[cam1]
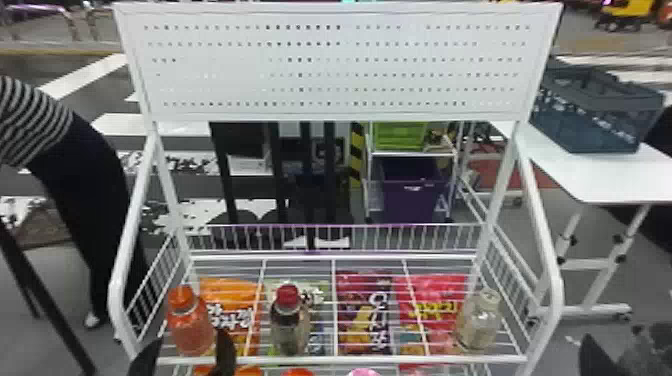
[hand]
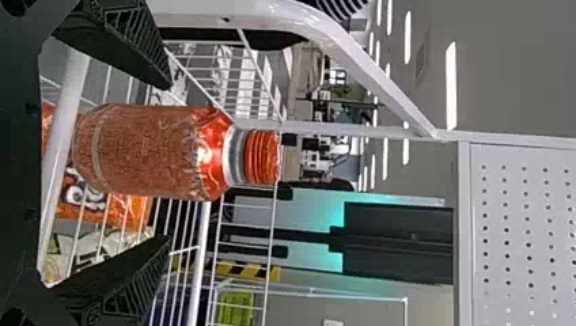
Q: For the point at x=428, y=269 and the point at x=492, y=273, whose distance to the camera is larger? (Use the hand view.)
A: The more distant is the point at x=428, y=269.
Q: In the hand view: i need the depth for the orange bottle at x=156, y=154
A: I'd say 17.8 cm.
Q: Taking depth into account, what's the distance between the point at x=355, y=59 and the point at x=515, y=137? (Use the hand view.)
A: Straight line: 30.6 cm.
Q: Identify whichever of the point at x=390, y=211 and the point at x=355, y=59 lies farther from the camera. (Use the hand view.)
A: The point at x=390, y=211.
